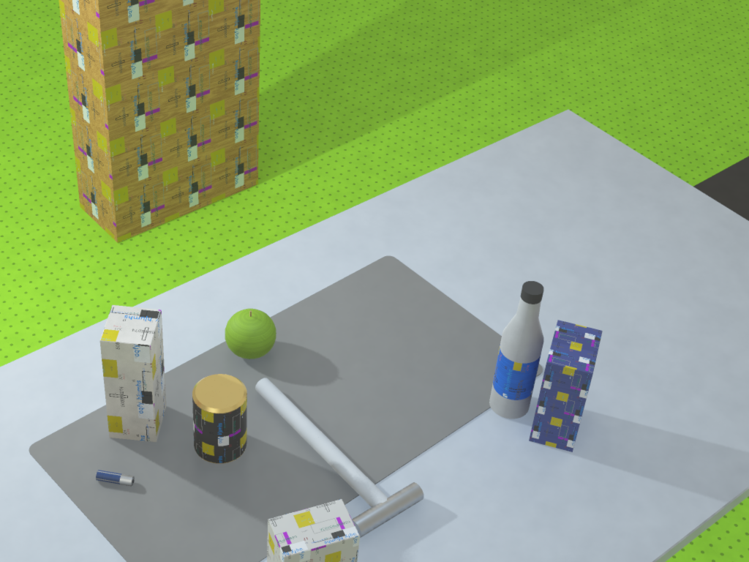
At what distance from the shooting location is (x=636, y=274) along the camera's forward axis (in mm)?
2118

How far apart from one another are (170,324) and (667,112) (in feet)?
8.170

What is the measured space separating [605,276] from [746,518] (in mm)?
924

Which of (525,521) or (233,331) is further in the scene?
(233,331)

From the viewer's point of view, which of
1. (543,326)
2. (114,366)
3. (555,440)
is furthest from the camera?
(543,326)

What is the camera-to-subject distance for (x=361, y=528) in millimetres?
1635

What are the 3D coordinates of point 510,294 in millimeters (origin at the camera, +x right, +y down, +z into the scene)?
(226, 22, 2055)

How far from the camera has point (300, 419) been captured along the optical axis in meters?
1.770

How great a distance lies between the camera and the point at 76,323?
120.18 inches

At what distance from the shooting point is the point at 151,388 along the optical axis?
168.1 cm

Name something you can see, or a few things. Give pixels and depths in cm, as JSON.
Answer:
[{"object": "battery", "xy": [115, 478], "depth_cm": 168.1}, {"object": "box", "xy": [565, 385], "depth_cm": 171.9}]

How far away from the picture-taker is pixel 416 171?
3.646 meters

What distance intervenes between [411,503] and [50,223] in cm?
195.2

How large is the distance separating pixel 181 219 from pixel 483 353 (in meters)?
1.640

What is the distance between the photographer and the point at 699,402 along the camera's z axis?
189.4 cm

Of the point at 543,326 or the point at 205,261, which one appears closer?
the point at 543,326

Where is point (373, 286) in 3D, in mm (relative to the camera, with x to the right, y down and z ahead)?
(-2, 9, 2043)

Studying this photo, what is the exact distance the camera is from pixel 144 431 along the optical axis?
173.8 centimetres
